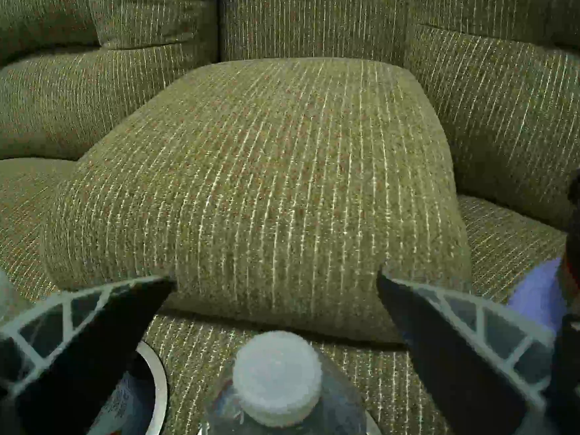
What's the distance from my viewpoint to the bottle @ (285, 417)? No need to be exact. Approximately 83 mm.
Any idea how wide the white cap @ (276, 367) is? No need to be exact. Approximately 26 mm.
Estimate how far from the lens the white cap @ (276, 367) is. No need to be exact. Approximately 91 mm.
